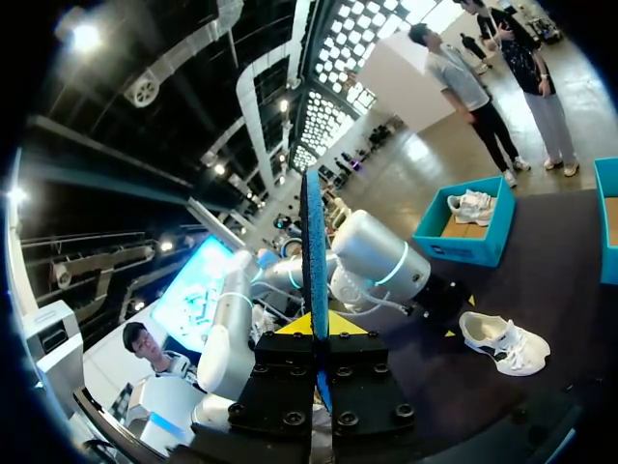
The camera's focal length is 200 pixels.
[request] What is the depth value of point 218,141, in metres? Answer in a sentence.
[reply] Looking through the camera, point 218,141 is about 5.12 metres away.
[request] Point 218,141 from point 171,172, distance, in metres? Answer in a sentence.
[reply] A string stretched from point 218,141 to point 171,172 would measure 1.73 metres.
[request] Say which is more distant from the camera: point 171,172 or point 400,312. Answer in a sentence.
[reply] Of point 171,172 and point 400,312, the one sitting further away is point 171,172.
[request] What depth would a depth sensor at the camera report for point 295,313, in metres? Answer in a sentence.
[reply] The camera is separated from point 295,313 by 2.75 metres.
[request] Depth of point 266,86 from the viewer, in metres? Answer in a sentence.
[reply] Point 266,86 appears at a camera distance of 4.68 metres.
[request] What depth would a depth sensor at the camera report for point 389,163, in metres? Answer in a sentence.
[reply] The distance from the camera to point 389,163 is 5.57 metres.
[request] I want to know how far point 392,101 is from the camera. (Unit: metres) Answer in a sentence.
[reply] Seen from the camera, point 392,101 lies at a depth of 4.72 metres.
